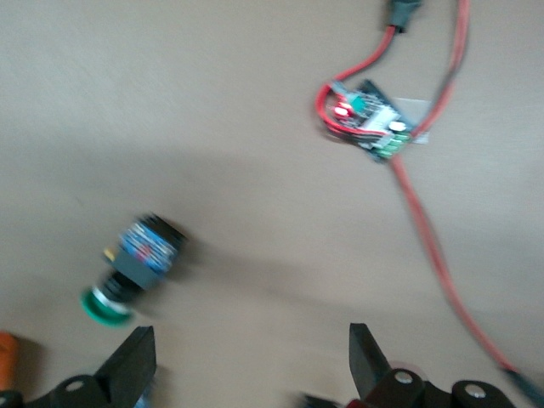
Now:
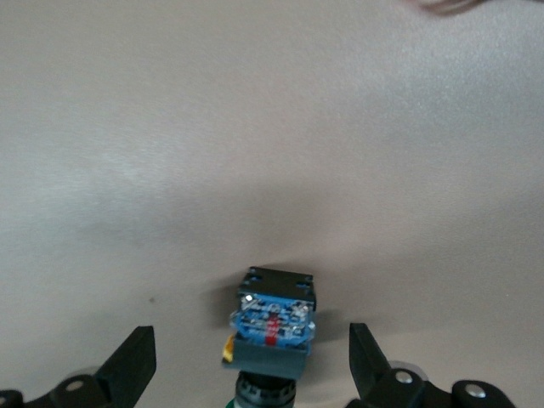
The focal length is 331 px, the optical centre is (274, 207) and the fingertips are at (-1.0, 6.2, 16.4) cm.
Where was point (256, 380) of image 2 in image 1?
[120, 278]
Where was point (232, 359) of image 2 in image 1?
[114, 259]
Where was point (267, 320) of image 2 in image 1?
[143, 244]
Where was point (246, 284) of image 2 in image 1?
[142, 219]
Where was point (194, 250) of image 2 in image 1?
[124, 184]
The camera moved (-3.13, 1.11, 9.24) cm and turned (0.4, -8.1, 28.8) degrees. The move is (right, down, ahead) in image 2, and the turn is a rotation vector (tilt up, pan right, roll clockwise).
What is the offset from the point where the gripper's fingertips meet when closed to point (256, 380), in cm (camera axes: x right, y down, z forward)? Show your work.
In image 1: (120, 278)
Lens distortion: small
Corrected for the turn = (120, 278) rotated by (-0.4, 8.1, -28.8) degrees = (222, 329)
Parallax in y = 329 - 380 = -51 px
Pixels from centre = 329 - 207 = 122 px
Depth = (focal length * move down - pixels from centre * move ahead) / parallax = (331 * 1.11 - 122 * 9.24) / (-51) = (367.41 - 1127.28) / (-51) = -759.87 / (-51) = 14.9 cm
Right of the camera = (x - centre x) * depth / focal length = (256 - 274) * 14.9 / 331 = -0.8 cm
Down from the camera = (y - centre y) * depth / focal length = (380 - 207) * 14.9 / 331 = 7.8 cm
Offset = (right, down, depth) - fingertips = (-0.8, 7.8, 14.9) - (-1.0, 6.2, 16.4) = (0.2, 1.6, -1.5) cm
Would closing now pinch that exact spot? maybe
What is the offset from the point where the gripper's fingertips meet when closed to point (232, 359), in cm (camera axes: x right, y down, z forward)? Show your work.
In image 1: (114, 259)
Lens distortion: small
Corrected for the turn = (114, 259) rotated by (-0.4, 8.1, -28.8) degrees = (209, 315)
Parallax in y = 315 - 359 = -44 px
Pixels from centre = 315 - 207 = 108 px
Depth = (focal length * move down - pixels from centre * move ahead) / parallax = (331 * 1.11 - 108 * 9.24) / (-44) = (367.41 - 997.92) / (-44) = -630.51 / (-44) = 14.3 cm
Right of the camera = (x - centre x) * depth / focal length = (232 - 274) * 14.3 / 331 = -1.8 cm
Down from the camera = (y - centre y) * depth / focal length = (359 - 207) * 14.3 / 331 = 6.6 cm
Offset = (right, down, depth) - fingertips = (-1.8, 6.6, 14.3) - (-1.0, 6.2, 16.4) = (-0.8, 0.4, -2.1) cm
Would closing now pinch that exact spot? yes
